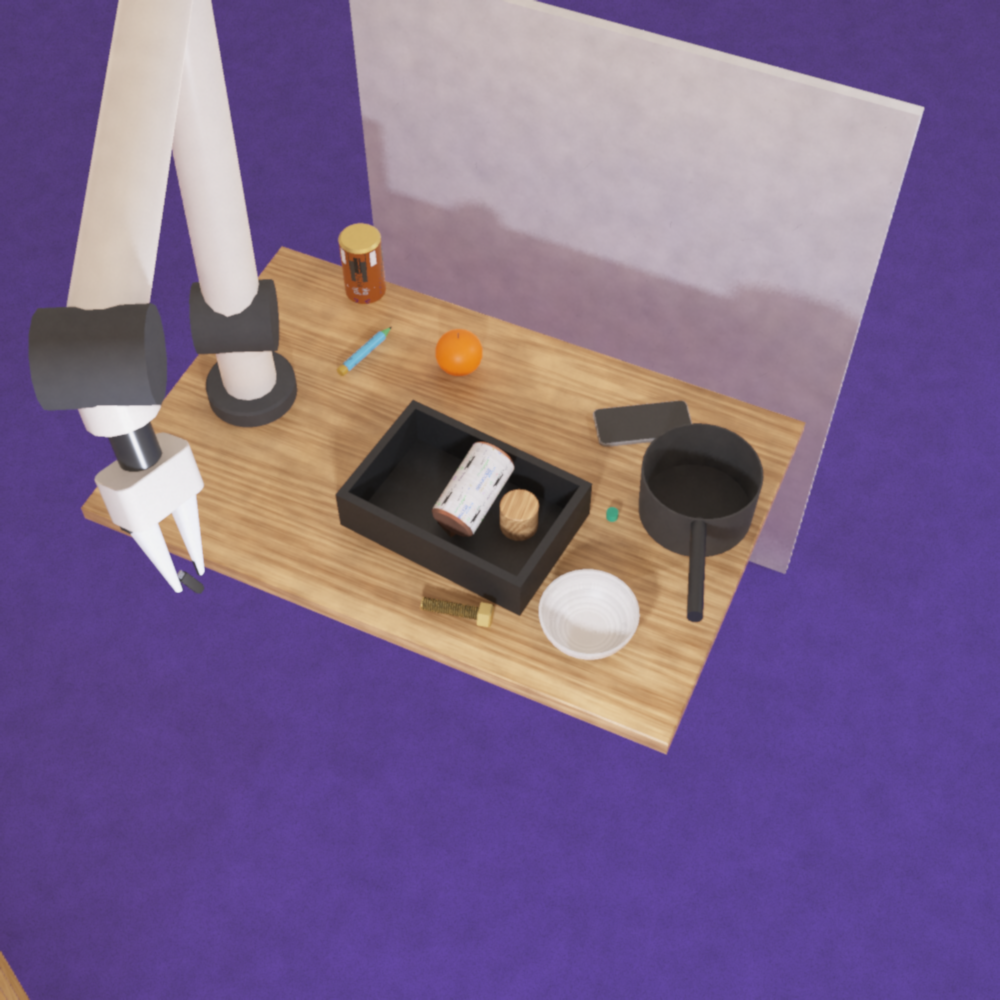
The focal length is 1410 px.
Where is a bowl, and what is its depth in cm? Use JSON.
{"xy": [588, 614], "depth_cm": 194.3}
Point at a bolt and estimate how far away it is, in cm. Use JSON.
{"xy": [460, 610], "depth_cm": 192.5}
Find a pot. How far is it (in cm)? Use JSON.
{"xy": [700, 488], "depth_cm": 206.5}
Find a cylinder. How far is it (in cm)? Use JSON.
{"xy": [519, 515], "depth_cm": 197.7}
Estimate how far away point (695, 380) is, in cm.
266.0
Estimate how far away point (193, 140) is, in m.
1.785
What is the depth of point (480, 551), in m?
2.005
